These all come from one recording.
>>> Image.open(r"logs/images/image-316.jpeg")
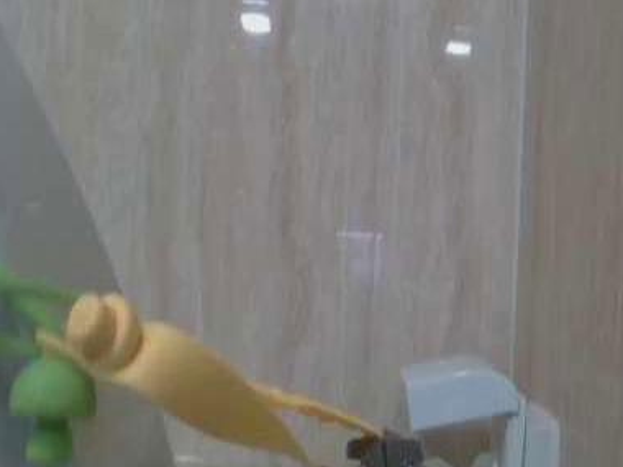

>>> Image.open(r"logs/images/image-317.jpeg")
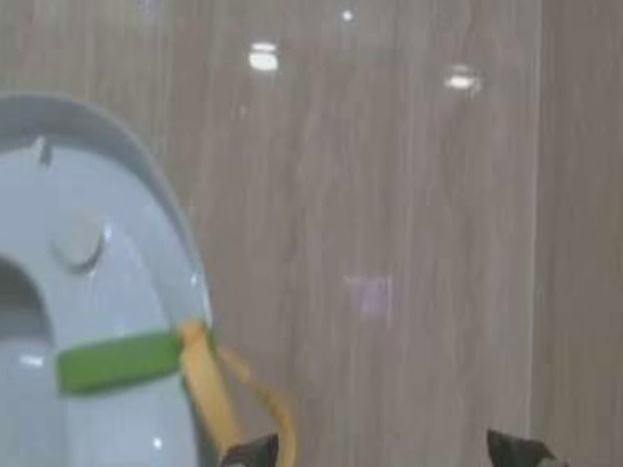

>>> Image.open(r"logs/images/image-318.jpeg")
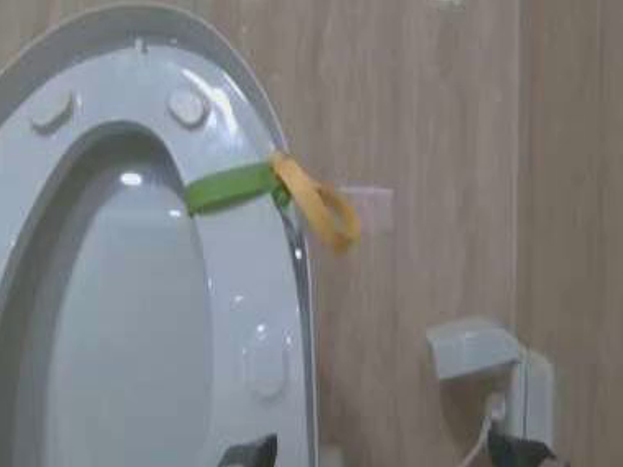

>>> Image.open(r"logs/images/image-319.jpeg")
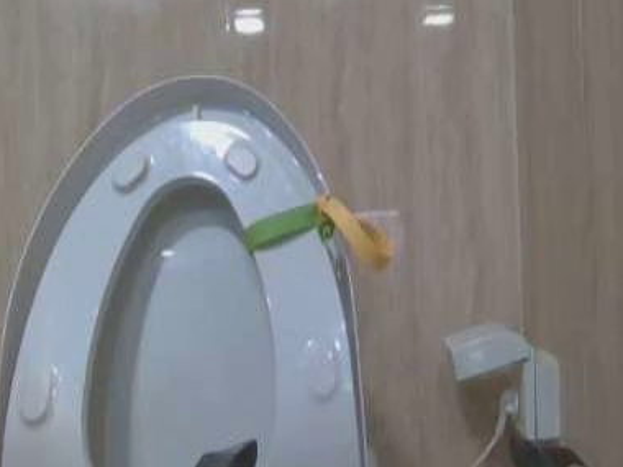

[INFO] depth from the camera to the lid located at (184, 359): 64 centimetres
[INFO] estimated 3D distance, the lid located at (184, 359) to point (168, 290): 7 centimetres
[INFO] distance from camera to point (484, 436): 88 centimetres
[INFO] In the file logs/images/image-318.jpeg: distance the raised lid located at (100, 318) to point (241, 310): 17 centimetres
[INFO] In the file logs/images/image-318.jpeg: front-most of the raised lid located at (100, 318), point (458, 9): the raised lid located at (100, 318)
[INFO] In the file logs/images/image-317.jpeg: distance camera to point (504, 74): 67 centimetres
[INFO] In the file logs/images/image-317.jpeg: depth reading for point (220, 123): 69 centimetres
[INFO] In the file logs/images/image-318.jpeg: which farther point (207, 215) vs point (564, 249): point (564, 249)
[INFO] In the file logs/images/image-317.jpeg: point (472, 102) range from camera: 67 centimetres
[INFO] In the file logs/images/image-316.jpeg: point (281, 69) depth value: 63 centimetres
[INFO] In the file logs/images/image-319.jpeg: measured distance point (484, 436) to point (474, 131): 40 centimetres
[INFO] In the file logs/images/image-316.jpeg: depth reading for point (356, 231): 62 centimetres
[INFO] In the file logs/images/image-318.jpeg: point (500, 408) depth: 71 centimetres
